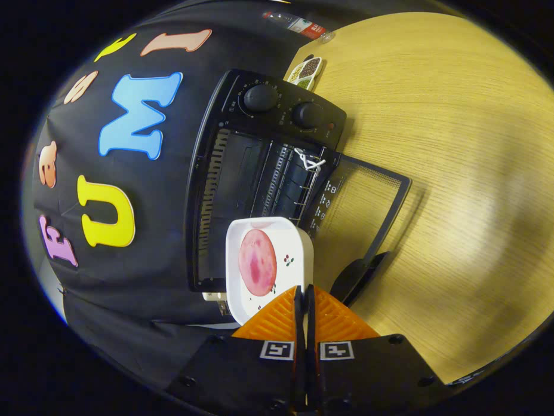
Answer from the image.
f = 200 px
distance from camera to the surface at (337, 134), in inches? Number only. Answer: 9
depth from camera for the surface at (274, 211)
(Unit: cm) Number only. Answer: 35
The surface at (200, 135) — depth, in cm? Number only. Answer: 18
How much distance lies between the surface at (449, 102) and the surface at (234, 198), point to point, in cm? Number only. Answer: 46
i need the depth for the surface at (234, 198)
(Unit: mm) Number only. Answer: 465
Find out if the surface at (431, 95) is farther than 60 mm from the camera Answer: Yes.
